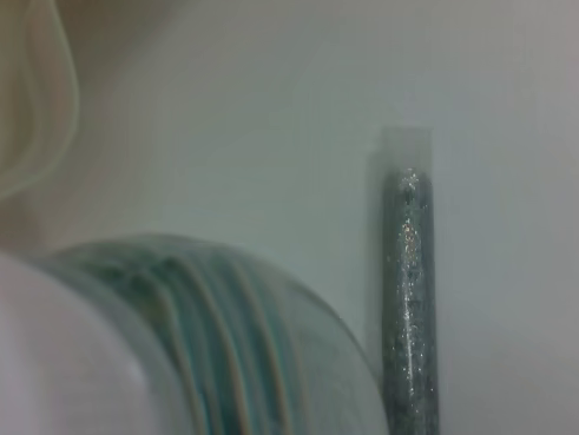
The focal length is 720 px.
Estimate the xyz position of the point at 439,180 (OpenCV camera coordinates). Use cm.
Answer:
(4.4, -1.1, 21.5)

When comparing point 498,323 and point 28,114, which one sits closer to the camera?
point 498,323

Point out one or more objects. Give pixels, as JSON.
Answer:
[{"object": "bottle", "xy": [264, 389]}]

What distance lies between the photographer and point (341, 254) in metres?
0.21

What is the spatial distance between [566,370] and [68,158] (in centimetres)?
16.2

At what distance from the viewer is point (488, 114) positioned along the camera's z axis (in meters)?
0.22

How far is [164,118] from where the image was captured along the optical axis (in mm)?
231

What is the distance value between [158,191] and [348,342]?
0.248ft

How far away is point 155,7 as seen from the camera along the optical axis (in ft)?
0.80

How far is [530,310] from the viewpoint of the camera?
0.20 metres

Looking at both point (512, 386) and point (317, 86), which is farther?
point (317, 86)

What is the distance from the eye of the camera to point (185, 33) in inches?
9.38

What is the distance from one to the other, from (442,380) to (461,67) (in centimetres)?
9.4

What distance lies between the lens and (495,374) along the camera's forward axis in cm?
19.9

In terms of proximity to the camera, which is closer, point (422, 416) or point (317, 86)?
point (422, 416)

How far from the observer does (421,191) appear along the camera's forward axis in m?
0.21

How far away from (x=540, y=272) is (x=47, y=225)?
0.15 meters

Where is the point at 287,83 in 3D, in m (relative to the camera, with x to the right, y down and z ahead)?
(-0.001, -0.043, 0.229)
